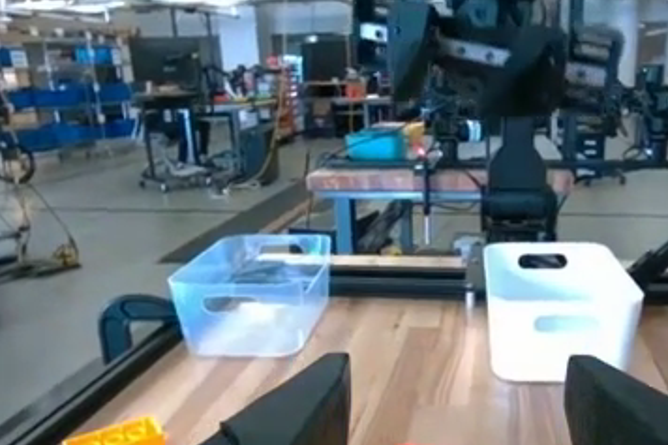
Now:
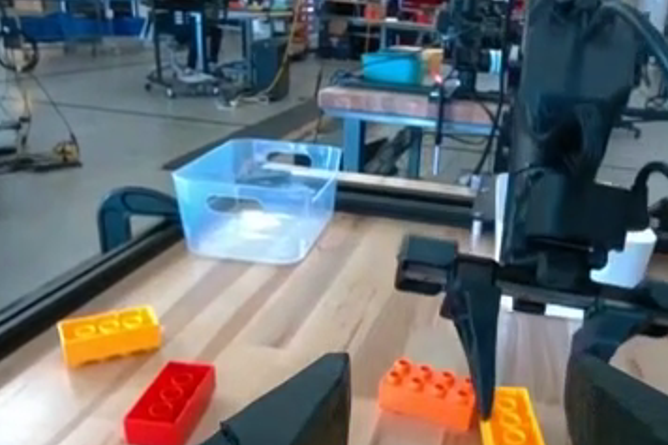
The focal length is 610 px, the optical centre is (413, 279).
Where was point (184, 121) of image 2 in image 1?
[180, 213]
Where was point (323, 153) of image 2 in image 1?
[313, 241]
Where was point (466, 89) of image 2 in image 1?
[448, 158]
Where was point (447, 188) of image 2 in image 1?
[438, 261]
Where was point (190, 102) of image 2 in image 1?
[184, 194]
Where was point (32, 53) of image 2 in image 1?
[29, 163]
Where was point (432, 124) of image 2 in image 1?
[420, 196]
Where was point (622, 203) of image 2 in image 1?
moved
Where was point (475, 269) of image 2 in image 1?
moved
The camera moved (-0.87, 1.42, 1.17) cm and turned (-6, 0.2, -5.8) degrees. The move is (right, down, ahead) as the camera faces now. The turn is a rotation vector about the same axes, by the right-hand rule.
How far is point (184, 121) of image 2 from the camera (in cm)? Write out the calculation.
Same point in image 1: (180, 213)
Lens distortion: small
Corrected for the turn = (180, 213) rotated by (6, -0.2, 5.8) degrees = (184, 123)
Parallax in y = 123 - 121 = 2 px, too small to triangulate
Depth by eye ≈ 464.5 cm
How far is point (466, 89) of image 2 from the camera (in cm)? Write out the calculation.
Same point in image 1: (448, 158)
Lens distortion: small
Corrected for the turn = (448, 158) rotated by (6, -0.2, 5.8) degrees = (462, 94)
Parallax in y = 94 - 89 = 5 px, too small to triangulate
Depth by eye ≈ 178.4 cm
